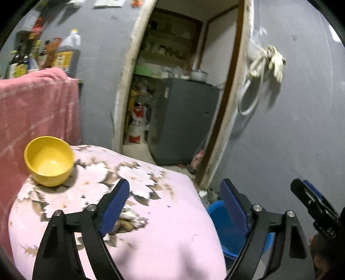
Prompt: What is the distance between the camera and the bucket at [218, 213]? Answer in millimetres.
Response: 453

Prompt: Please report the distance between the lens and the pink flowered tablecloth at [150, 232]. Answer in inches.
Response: 8.5

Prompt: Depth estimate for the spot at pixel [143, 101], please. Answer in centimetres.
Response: 158.1

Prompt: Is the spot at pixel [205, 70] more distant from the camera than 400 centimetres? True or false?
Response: False.

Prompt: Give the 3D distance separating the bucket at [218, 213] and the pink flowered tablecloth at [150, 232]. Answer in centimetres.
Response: 33.8

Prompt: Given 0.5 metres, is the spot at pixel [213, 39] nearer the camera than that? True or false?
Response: False.

